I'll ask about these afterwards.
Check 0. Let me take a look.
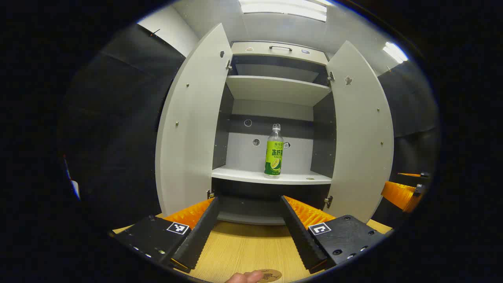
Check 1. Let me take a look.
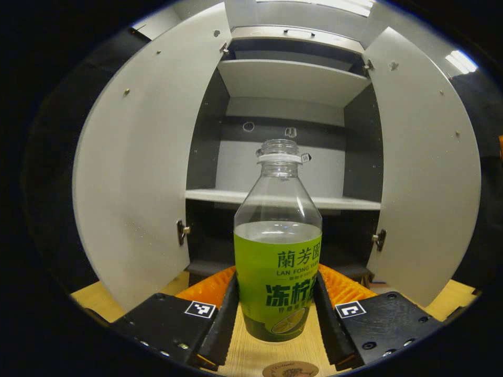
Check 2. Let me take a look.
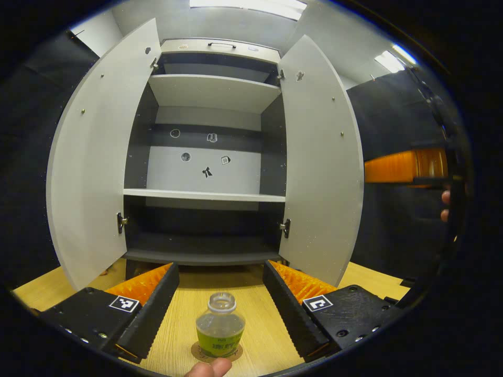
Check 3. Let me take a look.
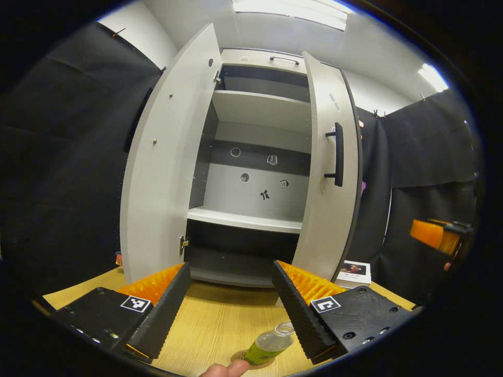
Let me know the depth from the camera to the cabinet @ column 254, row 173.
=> 688 mm
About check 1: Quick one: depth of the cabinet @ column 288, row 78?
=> 429 mm
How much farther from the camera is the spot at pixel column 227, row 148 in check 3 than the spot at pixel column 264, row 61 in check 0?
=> 178 mm
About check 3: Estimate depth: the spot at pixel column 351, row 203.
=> 404 mm
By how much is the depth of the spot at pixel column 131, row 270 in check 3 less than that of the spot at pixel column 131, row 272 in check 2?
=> 173 mm
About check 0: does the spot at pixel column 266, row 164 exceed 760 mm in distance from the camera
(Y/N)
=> N
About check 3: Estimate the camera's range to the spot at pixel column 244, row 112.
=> 585 mm
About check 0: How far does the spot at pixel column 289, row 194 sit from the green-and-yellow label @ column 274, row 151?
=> 379 mm
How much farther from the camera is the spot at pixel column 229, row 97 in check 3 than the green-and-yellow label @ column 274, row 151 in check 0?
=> 64 mm
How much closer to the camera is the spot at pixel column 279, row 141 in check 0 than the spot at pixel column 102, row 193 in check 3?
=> 165 mm
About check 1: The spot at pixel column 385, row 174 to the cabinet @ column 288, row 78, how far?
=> 444 mm
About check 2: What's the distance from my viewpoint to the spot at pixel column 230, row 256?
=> 439 mm
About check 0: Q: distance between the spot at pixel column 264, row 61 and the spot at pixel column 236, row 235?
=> 934 mm
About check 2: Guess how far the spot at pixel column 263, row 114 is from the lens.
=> 694 mm
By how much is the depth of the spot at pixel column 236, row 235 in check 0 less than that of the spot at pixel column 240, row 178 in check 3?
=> 279 mm
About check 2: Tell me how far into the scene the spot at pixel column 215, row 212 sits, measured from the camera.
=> 646 mm
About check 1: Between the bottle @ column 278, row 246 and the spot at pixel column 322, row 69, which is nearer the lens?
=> the bottle @ column 278, row 246
